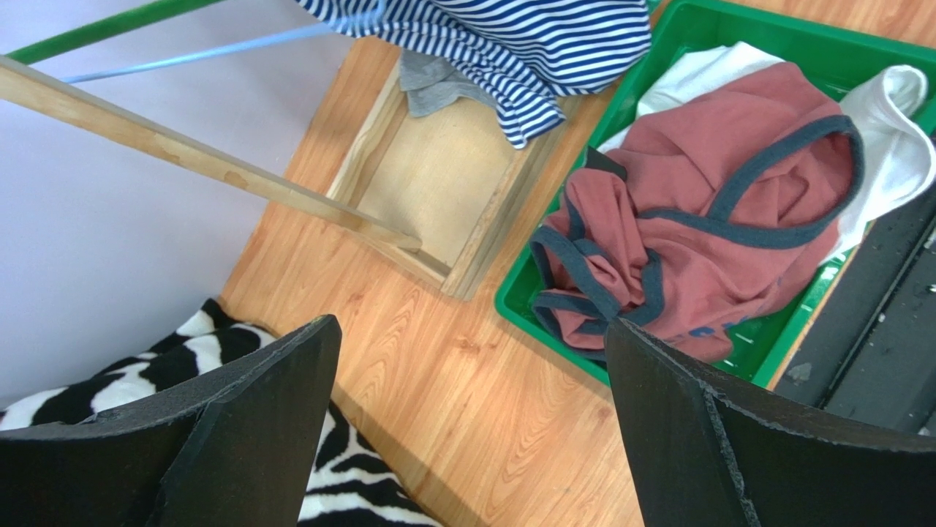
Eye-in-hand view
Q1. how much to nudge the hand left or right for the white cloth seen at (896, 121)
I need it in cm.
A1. right: 32.2 cm

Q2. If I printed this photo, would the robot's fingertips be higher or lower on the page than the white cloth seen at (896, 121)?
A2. lower

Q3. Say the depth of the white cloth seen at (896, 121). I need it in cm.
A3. approx. 36.1 cm

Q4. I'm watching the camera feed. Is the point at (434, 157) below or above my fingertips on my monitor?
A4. above

